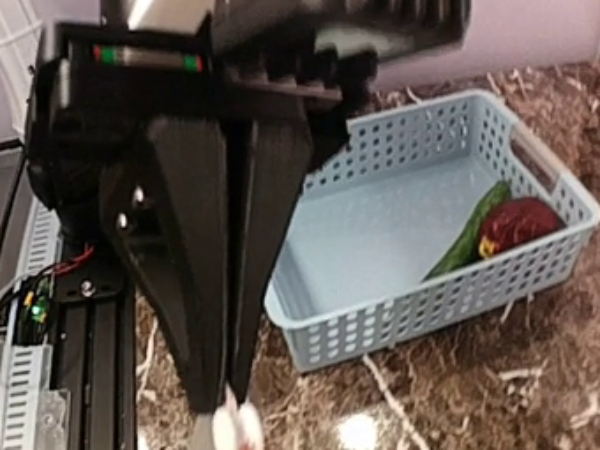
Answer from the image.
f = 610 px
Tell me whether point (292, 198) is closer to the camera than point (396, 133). Yes
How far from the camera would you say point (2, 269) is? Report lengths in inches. 23.2
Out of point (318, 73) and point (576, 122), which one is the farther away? point (576, 122)
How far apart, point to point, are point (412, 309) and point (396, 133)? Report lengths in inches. 8.4
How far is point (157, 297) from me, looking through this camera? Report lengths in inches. 6.9
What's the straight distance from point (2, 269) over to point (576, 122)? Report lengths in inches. 27.1
